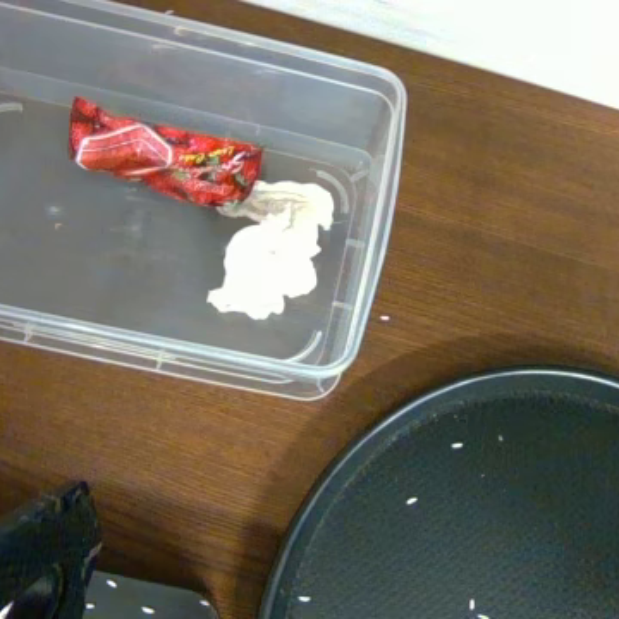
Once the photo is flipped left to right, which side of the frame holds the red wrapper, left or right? right
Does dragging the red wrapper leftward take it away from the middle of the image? yes
